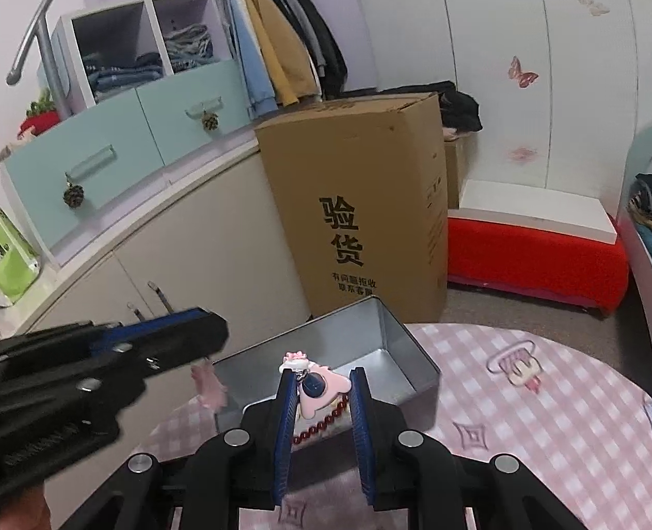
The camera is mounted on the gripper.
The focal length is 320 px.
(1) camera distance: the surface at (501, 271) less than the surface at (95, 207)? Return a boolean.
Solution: false
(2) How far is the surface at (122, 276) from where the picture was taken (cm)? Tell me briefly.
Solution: The camera depth at the surface at (122, 276) is 59.1 cm.
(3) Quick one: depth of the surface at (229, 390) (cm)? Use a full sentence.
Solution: As far as I can tell, the surface at (229, 390) is 24.2 cm from the camera.
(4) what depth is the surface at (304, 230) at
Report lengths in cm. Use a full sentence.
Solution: In this image, the depth of the surface at (304, 230) is roughly 97.8 cm.
